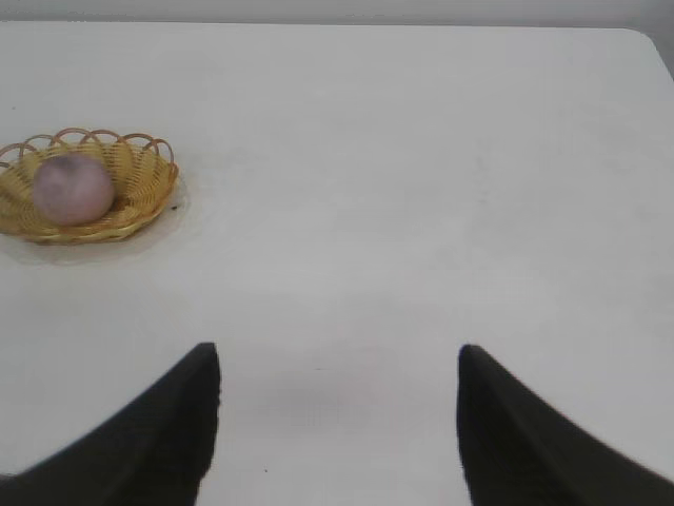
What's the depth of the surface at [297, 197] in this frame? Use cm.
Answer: 47.5 cm
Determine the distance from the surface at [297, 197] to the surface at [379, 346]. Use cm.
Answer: 16.7 cm
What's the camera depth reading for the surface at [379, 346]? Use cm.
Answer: 36.7 cm
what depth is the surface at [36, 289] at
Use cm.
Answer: 41.6 cm
